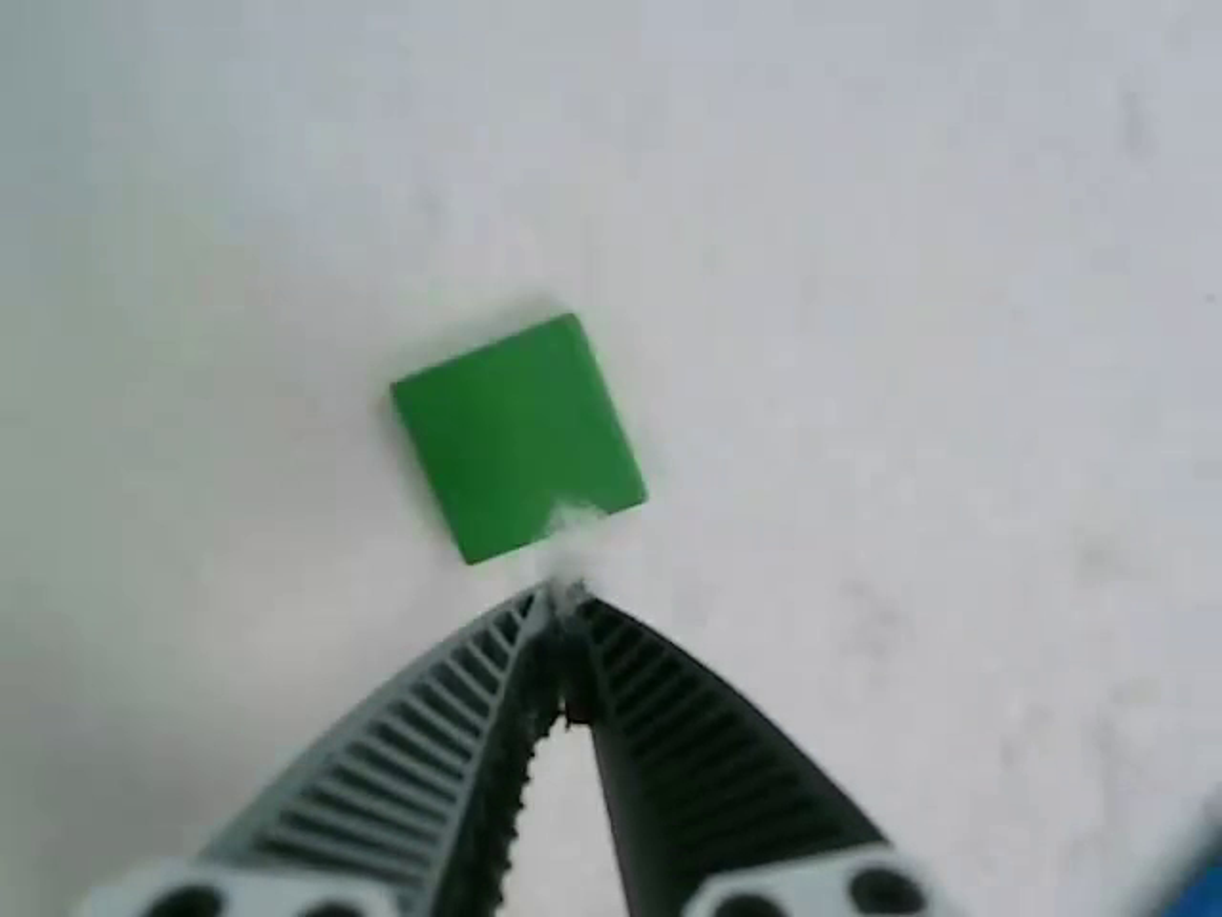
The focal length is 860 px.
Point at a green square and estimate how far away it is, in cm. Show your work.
Position in the image: (518, 438)
Edge pixels: (425, 479), (613, 403)
Size in the image = √((613 - 425)² + (479 - 403)²) = 203 px
True size ≈ 3.8 cm
Distance from the camera = focal length × true size / size in the image = 860 × 3.8 / 203 = 16.1 cm
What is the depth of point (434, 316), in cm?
15.7
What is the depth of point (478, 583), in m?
0.164
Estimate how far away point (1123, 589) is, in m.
0.161
